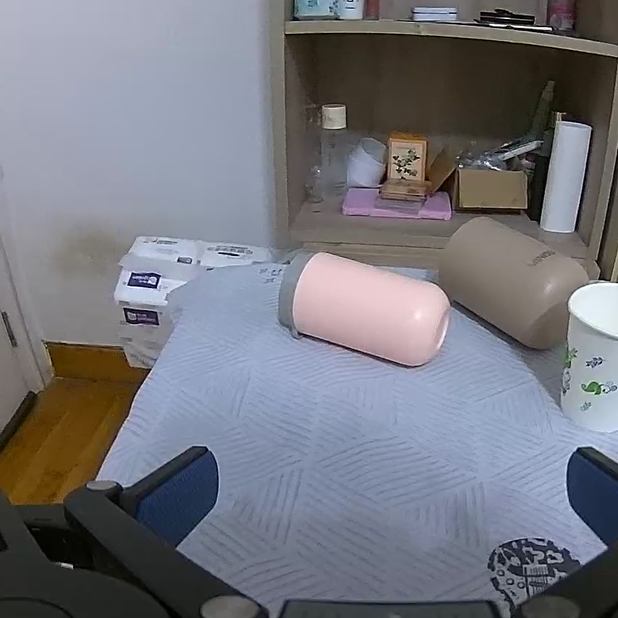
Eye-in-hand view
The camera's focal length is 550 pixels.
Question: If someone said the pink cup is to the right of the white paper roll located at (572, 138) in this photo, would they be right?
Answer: No

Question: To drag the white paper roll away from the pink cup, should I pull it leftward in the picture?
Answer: No

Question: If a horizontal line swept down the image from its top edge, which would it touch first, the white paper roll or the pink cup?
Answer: The white paper roll

